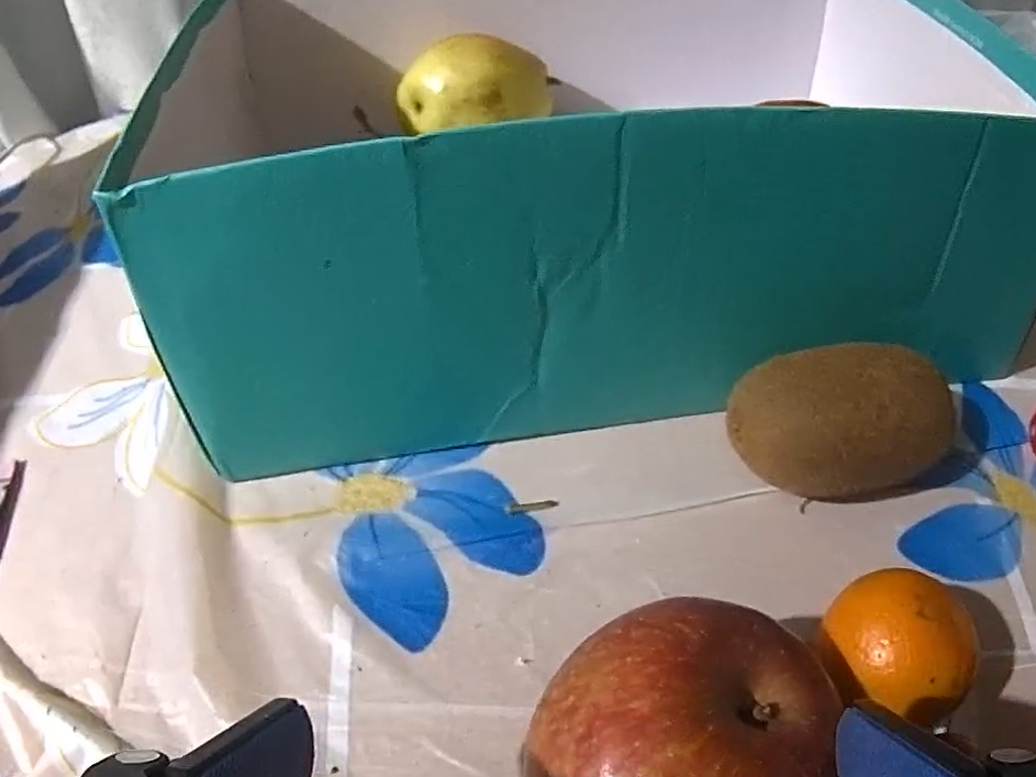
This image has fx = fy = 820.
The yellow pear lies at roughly 12.1 inches from the camera.
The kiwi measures 1.8 inches across.
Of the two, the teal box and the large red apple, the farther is the teal box.
